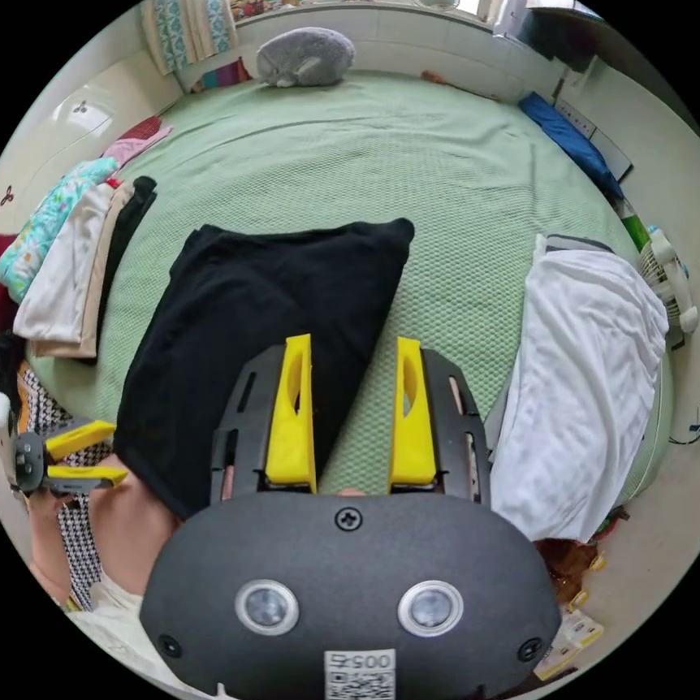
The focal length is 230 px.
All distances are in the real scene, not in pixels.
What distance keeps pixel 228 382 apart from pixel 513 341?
11.85 inches

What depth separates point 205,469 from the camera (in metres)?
0.191

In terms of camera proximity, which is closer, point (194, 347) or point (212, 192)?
point (194, 347)

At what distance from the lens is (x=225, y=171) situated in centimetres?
30.3

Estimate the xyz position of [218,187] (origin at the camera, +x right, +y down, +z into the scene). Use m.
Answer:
(-0.228, -0.274, 0.290)

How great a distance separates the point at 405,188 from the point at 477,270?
159 millimetres

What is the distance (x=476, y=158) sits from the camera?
0.970ft

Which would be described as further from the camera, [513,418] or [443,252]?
[443,252]

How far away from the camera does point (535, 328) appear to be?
0.185 m

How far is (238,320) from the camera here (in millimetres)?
220

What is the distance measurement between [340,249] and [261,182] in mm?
226

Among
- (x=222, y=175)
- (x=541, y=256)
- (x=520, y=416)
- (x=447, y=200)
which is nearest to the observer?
(x=520, y=416)

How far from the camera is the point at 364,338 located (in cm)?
19.9

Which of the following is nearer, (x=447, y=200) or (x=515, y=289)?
(x=515, y=289)

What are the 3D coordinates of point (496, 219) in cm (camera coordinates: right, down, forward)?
(20.6, -18.3, 24.6)

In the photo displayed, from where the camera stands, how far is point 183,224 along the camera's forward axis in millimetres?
277

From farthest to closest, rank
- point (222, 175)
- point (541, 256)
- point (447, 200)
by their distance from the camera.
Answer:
point (222, 175) → point (447, 200) → point (541, 256)

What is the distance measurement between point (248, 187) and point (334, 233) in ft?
0.672

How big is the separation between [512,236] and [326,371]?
0.993 feet

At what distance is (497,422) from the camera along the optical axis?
183 mm

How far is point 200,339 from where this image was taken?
0.221 metres

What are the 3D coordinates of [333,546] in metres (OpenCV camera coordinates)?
(-0.004, 0.044, 0.039)

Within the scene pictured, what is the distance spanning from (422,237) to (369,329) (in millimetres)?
139
